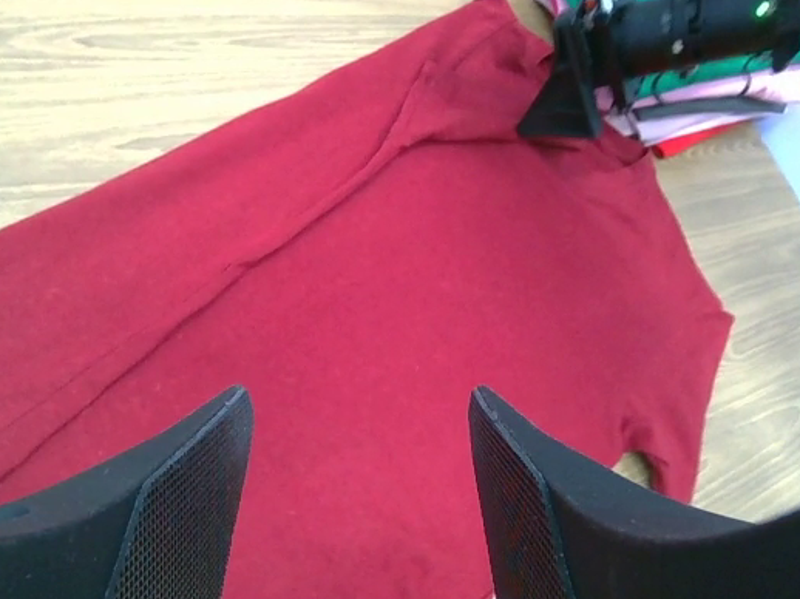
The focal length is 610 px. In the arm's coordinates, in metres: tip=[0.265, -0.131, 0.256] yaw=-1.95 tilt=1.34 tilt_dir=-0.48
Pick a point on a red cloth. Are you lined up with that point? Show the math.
Red cloth: at (359, 253)
Spot straight below the gripper: (224, 521)
Gap right in the picture ≈ 0.079 m
Gap up in the picture ≈ 0.195 m
Picture right, in the arm's axes = (cos(yaw), sin(yaw)) = (cos(-1.95), sin(-1.95)) = (-0.370, -0.929)
Picture up, in the arm's axes = (-sin(yaw), cos(yaw)) = (0.929, -0.370)
Move = gap right × picture right + gap up × picture up = 0.079 × (-0.370, -0.929) + 0.195 × (0.929, -0.370) = (0.152, -0.146) m
Target = tip + move = (0.265, -0.131) + (0.152, -0.146) = (0.417, -0.277) m
Length of the move = √(0.152² + (-0.146)²) = 0.211 m
Lined up (within 0.02 m)? 0.211 ≥ 0.02, so no
